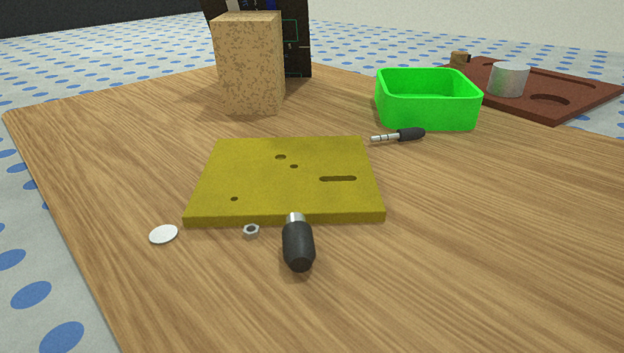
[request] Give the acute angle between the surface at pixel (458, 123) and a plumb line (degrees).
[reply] 0
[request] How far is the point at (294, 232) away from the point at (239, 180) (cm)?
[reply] 8.5
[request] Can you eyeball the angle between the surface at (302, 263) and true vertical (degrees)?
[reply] 0
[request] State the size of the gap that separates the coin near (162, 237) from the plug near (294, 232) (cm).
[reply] 7.1
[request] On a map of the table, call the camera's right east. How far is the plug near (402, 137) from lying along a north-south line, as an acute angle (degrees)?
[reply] 76
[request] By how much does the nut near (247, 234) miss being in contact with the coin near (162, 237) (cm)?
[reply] 4.4
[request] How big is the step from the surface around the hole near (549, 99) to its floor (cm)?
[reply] 0.7
